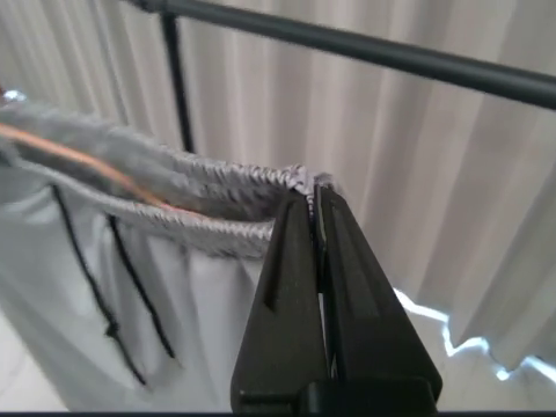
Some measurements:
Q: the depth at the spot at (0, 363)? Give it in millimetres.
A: 1227 millimetres
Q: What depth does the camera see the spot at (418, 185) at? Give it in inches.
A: 46.8 inches
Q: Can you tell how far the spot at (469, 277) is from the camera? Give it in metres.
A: 1.197 metres
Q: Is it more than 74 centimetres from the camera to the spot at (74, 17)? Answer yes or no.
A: Yes
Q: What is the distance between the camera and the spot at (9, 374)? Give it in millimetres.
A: 1198 millimetres
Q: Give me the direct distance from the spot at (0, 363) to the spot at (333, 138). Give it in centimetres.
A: 135.1 centimetres
